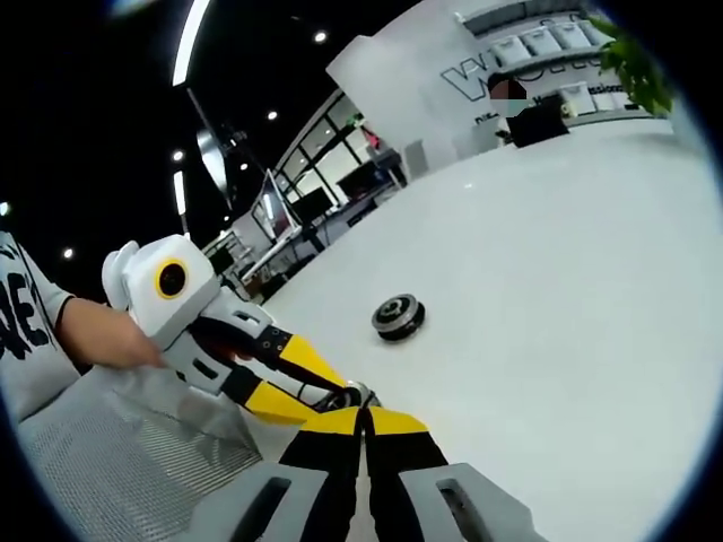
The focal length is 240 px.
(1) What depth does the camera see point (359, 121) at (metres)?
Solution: 2.887 m
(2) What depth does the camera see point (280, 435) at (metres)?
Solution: 0.161 m
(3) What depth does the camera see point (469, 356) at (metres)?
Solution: 0.134 m
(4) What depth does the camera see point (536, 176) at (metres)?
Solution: 0.308 m
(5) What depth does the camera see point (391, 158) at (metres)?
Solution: 2.316 m
